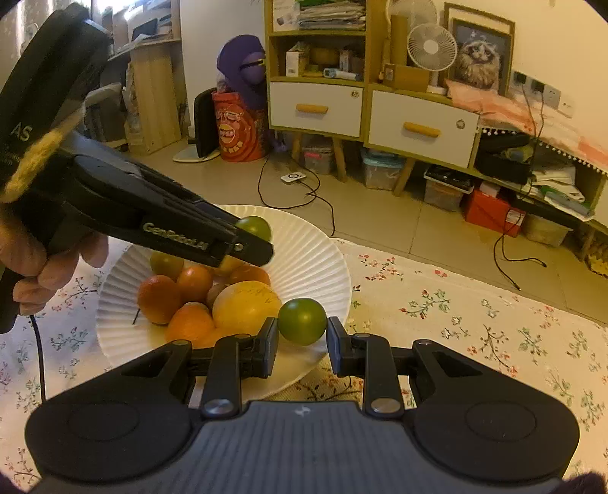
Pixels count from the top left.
(1) Could you tell me how far apart point (68, 231) and point (173, 134) really are in centimetres? Roughly is fine. Just the number.
Solution: 184
(2) Length of the straight line joining point (374, 259) and point (245, 18) in centimetres? Roughly is fine. Just the number.
Solution: 140
(3) Check if point (374, 259) is closer to camera than point (434, 168).
Solution: Yes.
(4) I need to know: is point (68, 231) over 6 centimeters from the camera?
Solution: Yes.
(5) Point (379, 167) and point (434, 168): distance in centimetres? Roughly is fine. Just the number.
Solution: 21
